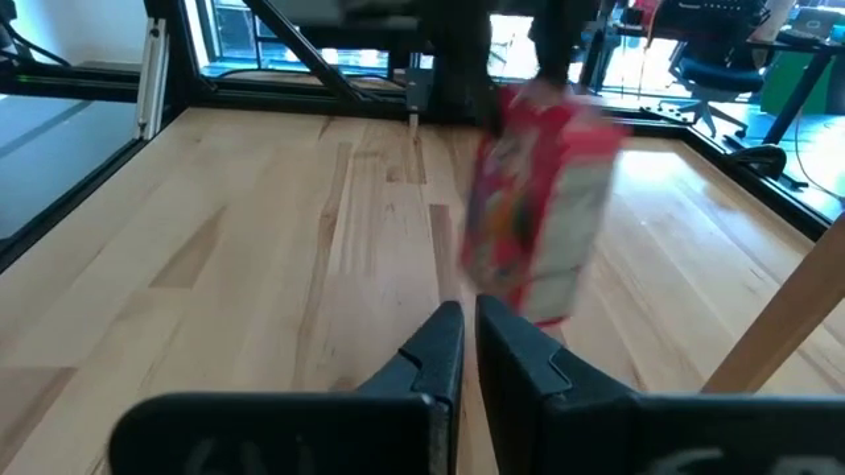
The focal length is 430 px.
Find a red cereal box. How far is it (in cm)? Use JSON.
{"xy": [544, 169], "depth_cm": 19.9}
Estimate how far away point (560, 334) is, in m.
0.310
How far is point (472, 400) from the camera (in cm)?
26.0
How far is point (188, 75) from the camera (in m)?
0.555
